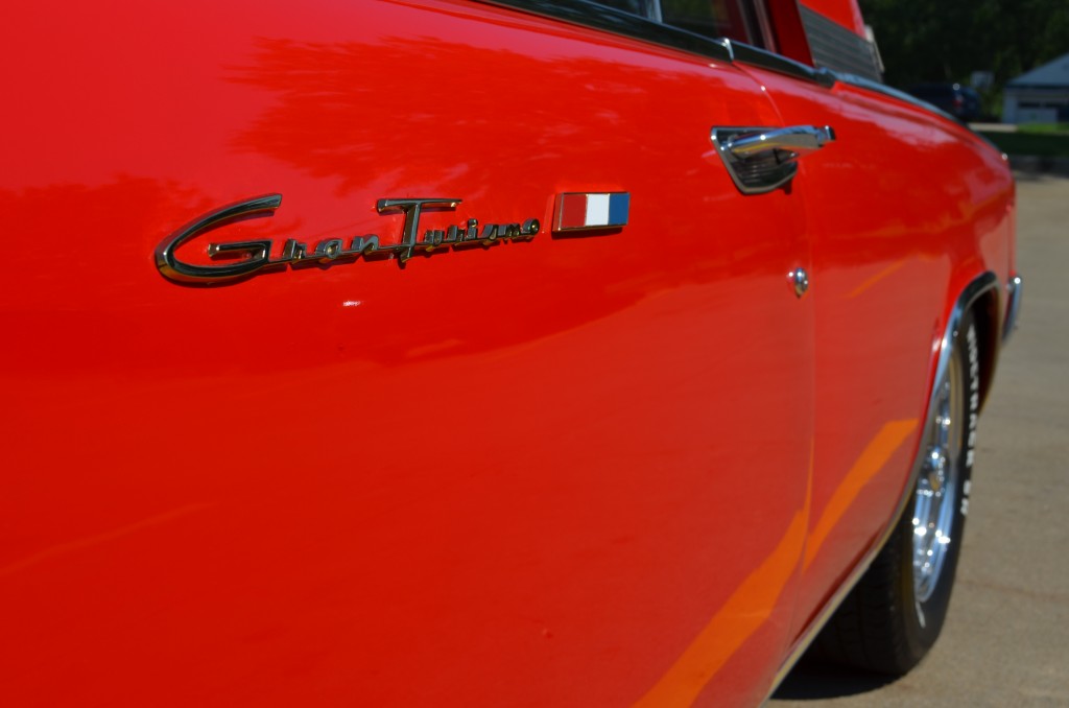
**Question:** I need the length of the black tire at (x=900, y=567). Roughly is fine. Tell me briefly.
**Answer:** Best guess, 2 ft.

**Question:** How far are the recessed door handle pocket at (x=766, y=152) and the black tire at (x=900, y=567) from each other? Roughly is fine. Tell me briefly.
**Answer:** About 3 ft, straight-line.

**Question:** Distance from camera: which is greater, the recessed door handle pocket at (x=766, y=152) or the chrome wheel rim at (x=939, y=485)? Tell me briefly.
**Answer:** The chrome wheel rim, I'd say.

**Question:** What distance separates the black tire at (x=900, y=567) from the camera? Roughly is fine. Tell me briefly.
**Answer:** Approximately 9 ft.

